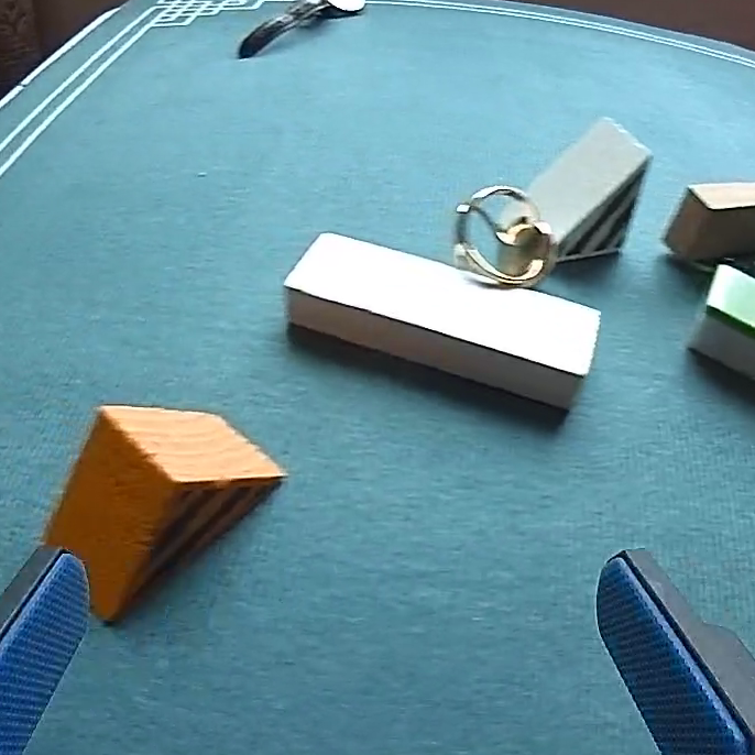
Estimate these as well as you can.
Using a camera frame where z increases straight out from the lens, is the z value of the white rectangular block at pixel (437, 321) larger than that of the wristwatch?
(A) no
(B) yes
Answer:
A
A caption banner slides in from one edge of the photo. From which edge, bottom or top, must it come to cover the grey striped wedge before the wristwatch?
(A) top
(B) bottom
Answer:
B
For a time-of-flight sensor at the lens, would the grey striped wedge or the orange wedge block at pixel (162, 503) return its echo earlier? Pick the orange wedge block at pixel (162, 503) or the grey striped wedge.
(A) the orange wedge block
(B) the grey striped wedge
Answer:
A
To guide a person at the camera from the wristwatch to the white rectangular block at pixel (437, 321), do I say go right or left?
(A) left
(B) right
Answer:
B
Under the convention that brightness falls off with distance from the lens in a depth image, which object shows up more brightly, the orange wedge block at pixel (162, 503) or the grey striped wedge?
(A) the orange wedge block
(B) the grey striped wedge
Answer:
A
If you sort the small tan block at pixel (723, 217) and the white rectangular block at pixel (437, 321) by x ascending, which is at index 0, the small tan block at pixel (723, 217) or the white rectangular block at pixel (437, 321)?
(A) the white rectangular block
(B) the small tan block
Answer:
A
